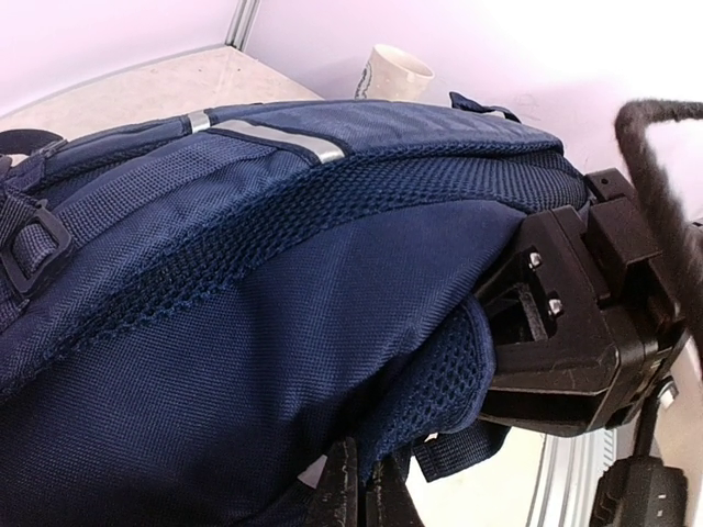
Q: How far away from the viewer does the black buckle located at [28, 247] sit? Report lengths in inches.
A: 3.3 inches
Q: Can you tell how far the spot at [177, 491] is from the camera? Report lengths in inches.
A: 3.4 inches
Q: Is the camera more than 8 inches away from the spot at [317, 430]?
A: nope
